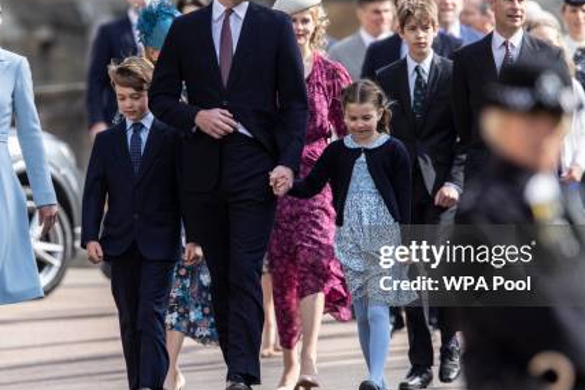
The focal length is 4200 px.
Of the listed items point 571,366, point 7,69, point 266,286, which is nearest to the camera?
point 571,366

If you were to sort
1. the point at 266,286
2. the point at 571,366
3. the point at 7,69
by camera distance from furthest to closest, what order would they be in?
the point at 266,286, the point at 7,69, the point at 571,366

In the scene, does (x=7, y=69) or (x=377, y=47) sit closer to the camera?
(x=7, y=69)

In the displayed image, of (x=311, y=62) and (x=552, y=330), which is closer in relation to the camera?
(x=552, y=330)

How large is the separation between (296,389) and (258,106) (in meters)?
1.91

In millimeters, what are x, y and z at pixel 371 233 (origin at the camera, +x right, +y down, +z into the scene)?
(350, 169, 18486)

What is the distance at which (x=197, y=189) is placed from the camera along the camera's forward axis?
17.6 m

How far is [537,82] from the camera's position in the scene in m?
9.14

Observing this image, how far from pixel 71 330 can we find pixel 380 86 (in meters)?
5.82

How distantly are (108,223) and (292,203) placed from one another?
168cm

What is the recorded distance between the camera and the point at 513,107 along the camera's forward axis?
9132 millimetres

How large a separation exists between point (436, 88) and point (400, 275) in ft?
6.73

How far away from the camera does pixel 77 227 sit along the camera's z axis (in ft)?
96.9

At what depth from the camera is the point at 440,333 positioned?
22.1 m

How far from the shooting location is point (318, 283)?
19159 mm

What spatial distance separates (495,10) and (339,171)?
1892mm

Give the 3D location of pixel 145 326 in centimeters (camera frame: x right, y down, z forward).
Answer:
(-61, 55, 1755)

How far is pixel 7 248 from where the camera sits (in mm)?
17172

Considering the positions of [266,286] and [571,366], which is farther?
[266,286]

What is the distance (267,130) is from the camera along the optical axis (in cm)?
1764

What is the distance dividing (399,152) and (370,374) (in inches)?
42.4

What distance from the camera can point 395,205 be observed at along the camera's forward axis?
1850 cm

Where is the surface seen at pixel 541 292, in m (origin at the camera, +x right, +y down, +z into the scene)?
(0.54, 0.21, 9.12)
